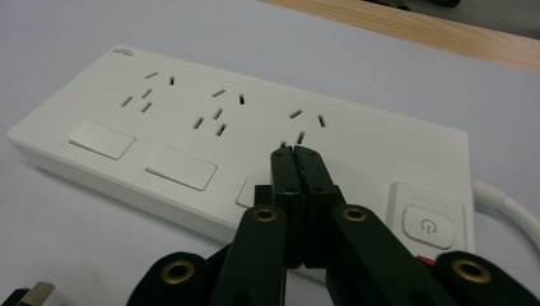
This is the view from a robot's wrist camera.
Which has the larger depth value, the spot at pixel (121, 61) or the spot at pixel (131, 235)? spot at pixel (121, 61)
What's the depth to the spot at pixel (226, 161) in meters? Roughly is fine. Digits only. 0.12
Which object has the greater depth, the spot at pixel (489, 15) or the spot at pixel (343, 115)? spot at pixel (489, 15)
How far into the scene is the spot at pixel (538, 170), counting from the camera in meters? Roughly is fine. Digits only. 0.15
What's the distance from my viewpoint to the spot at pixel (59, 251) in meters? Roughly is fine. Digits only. 0.12
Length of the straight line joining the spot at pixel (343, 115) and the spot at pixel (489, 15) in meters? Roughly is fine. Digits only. 1.94
